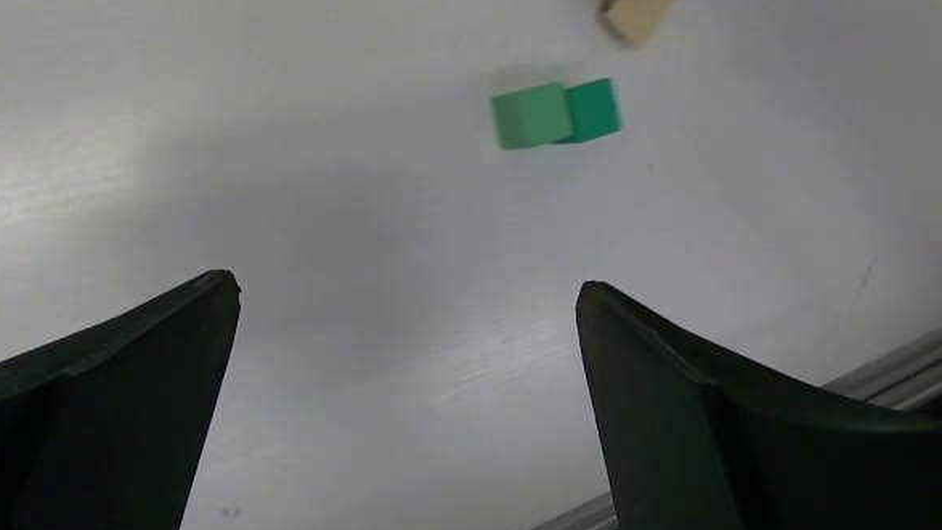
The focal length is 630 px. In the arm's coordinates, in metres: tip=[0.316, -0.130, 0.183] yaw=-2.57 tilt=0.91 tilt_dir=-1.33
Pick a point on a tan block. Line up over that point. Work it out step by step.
Tan block: at (633, 7)
Where the gripper would land: (280, 241)
Offset right in the picture: about 0.192 m
Offset up in the picture: about 0.130 m
Picture right, in the arm's axes = (cos(yaw), sin(yaw)) = (cos(-2.57), sin(-2.57)) = (-0.841, -0.541)
Picture up, in the arm's axes = (-sin(yaw), cos(yaw)) = (0.541, -0.841)
Move = offset right * picture right + offset up * picture up = 0.192 * (-0.841, -0.541) + 0.130 * (0.541, -0.841) = (-0.091, -0.213) m
Goal = tip + move = (0.316, -0.130) + (-0.091, -0.213) = (0.225, -0.343) m
Distance to move = sqrt((-0.091)^2 + (-0.213)^2) = 0.232 m
Lined up already (within 0.02 m)? 0.232 >= 0.02, so no
